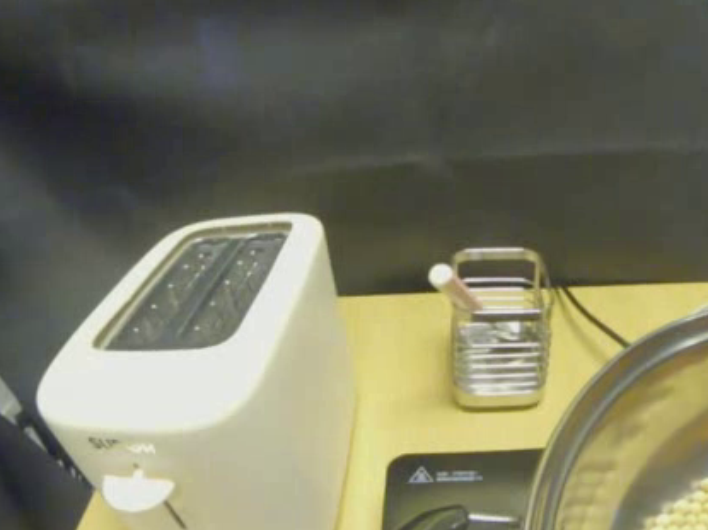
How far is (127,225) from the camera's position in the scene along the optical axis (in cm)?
60.6

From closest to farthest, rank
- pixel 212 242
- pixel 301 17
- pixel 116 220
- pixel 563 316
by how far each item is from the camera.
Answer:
pixel 212 242
pixel 301 17
pixel 563 316
pixel 116 220

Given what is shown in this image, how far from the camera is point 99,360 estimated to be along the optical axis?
0.888 ft

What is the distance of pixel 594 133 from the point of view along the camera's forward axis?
0.501 metres

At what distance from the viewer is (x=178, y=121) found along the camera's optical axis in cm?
53.5

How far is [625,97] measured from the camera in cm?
47.9

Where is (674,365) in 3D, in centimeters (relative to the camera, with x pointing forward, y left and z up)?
(19.1, -13.0, -4.6)

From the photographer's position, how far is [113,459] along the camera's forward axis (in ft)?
0.796

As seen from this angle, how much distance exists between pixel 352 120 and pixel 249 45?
0.448ft

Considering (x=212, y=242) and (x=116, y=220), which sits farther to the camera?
(x=116, y=220)

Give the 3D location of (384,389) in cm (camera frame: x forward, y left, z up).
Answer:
(48.0, -2.6, -12.8)

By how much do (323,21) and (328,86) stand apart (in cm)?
7.5

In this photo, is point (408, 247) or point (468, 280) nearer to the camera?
point (468, 280)

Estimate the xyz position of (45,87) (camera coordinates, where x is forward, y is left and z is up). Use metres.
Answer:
(0.515, 0.358, 0.231)

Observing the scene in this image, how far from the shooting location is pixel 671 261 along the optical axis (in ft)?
1.832

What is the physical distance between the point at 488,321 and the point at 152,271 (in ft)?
0.846

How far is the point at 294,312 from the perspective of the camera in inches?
12.34

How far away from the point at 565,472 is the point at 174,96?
0.528 m

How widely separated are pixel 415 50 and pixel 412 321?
31.6cm

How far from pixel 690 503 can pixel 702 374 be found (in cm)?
6.8

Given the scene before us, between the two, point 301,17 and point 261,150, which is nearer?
point 301,17

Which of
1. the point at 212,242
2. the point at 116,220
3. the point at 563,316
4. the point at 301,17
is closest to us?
the point at 212,242

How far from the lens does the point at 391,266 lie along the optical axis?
608 millimetres
